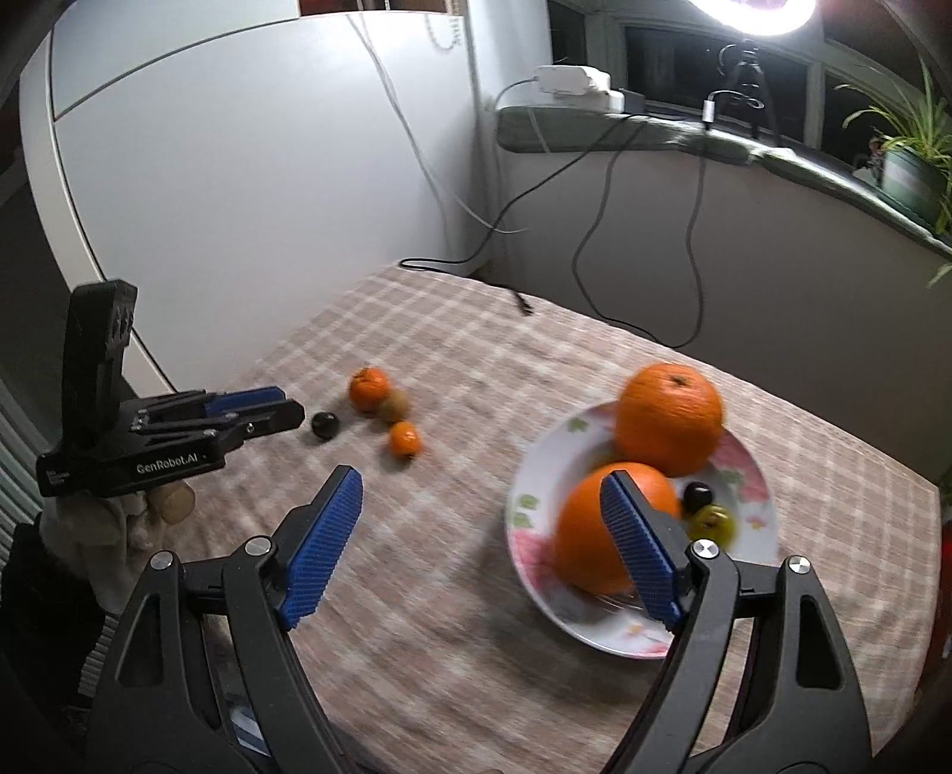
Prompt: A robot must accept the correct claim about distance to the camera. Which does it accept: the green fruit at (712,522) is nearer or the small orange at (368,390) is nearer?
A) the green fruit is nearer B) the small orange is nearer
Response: A

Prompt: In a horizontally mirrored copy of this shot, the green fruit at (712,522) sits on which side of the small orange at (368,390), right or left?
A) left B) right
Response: A

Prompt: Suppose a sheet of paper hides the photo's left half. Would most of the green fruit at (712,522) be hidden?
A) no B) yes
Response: A

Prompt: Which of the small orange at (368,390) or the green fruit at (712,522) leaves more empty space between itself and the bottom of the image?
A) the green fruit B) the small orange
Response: B

